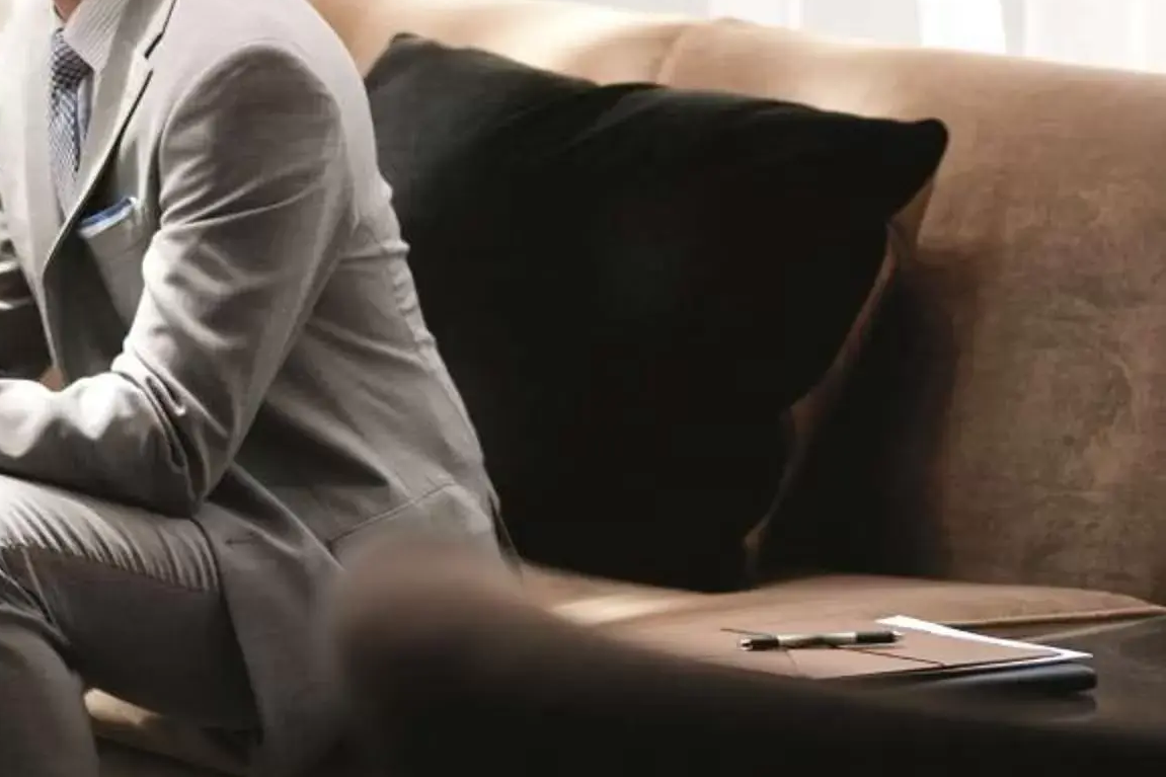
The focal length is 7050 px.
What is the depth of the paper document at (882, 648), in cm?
546.5
